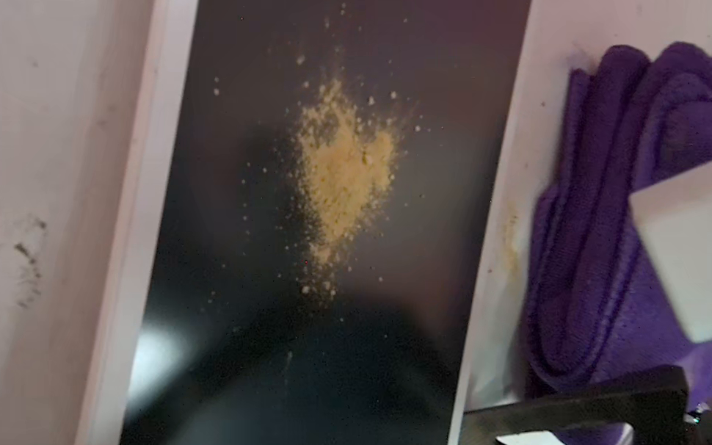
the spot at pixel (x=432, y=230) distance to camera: 18 cm
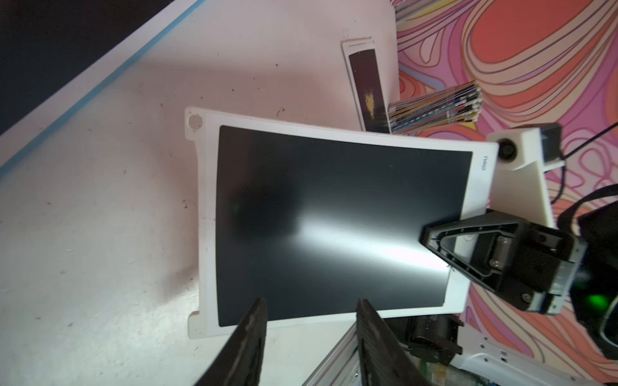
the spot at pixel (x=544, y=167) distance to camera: 19 cm
